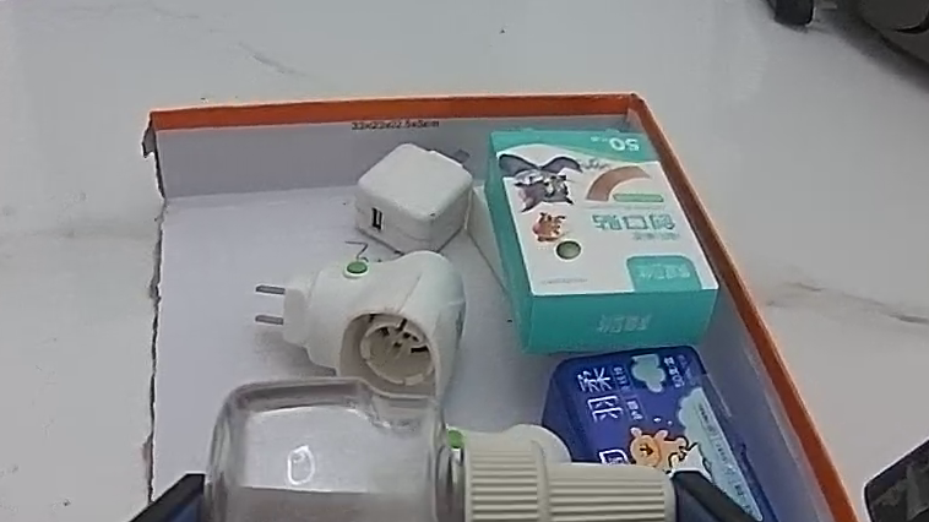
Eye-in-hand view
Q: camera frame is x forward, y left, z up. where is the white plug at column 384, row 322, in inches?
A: (12.2, 0.8, -0.5)
